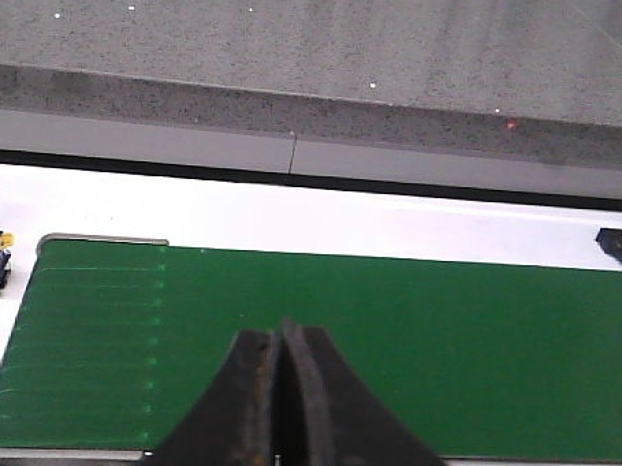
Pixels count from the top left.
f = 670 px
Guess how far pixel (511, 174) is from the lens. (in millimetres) 651 mm
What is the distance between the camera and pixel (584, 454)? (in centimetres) 35.1 cm
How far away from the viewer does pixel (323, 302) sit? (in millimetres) 411 mm
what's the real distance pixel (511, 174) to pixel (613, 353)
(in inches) 10.6 in
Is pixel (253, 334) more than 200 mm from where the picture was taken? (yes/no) no
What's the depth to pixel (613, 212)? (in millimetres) 680 mm
